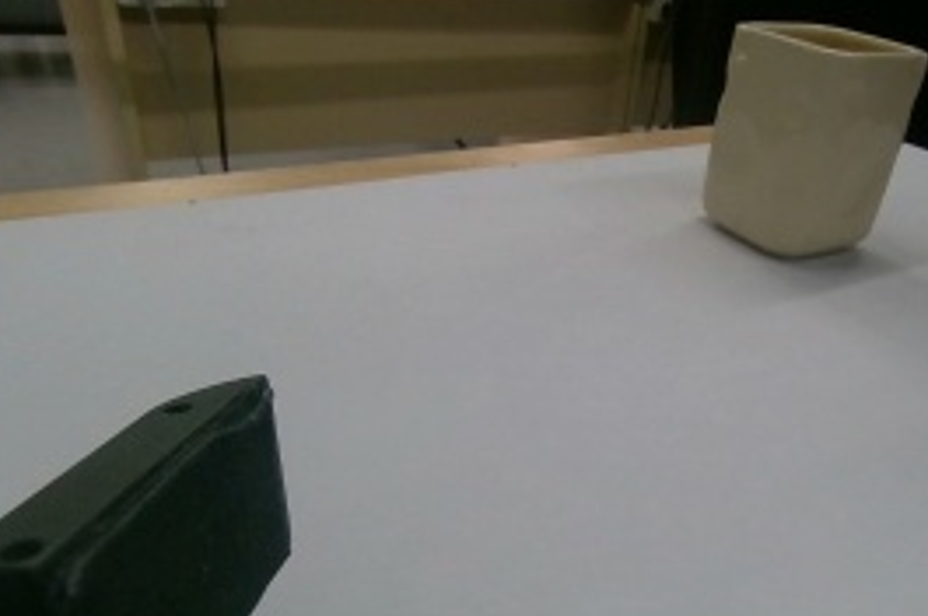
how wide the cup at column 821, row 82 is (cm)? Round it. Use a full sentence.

In reality, the cup at column 821, row 82 is 10 cm wide.

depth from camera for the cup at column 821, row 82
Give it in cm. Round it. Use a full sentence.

From the viewpoint of this photo, the cup at column 821, row 82 is 36 cm away.

